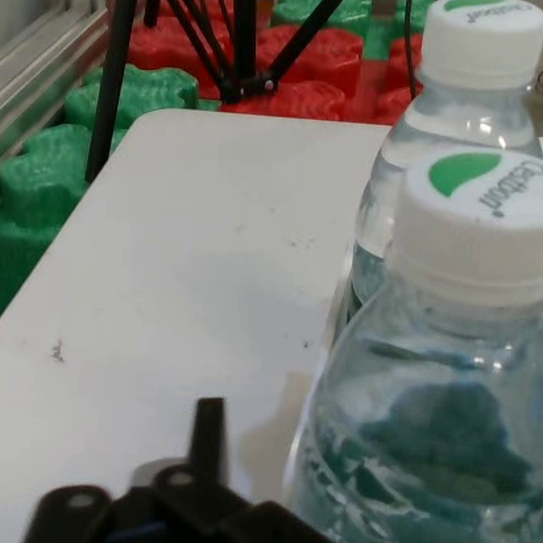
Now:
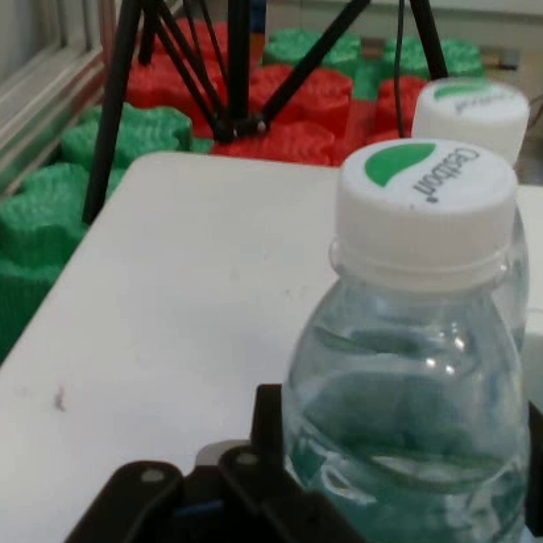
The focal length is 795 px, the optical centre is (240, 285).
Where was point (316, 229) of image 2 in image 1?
[325, 184]
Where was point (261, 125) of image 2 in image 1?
[269, 84]
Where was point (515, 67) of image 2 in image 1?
hidden
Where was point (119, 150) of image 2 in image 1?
[122, 111]
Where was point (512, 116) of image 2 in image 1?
[528, 27]
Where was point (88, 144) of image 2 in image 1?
[92, 105]
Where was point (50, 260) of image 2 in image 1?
[53, 220]
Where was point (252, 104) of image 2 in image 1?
[259, 63]
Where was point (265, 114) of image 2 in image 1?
[273, 72]
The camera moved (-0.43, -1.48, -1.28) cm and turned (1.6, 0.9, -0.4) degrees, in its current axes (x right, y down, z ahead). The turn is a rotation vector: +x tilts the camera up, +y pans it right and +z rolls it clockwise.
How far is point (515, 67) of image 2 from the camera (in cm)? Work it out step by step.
In image 1: hidden, so can't triangulate
Depth ≈ 236.6 cm
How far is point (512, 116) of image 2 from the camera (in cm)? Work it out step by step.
In image 1: (528, 27)
Lens distortion: small
Without the rotation = (528, 27) rotated by (-1.6, -0.9, 0.4) degrees = (513, 55)
Shift in y = 55 - 116 = -61 px
Pixels from centre = 55 - 285 = -230 px
Depth = (focal length × move down - pixels from centre × move ahead) / shift = (795 × (-1.48) - (-230) × (-1.28)) / (-61) = (-1176.6 - 294.4) / (-61) = -1471 / (-61) = 24.1 cm
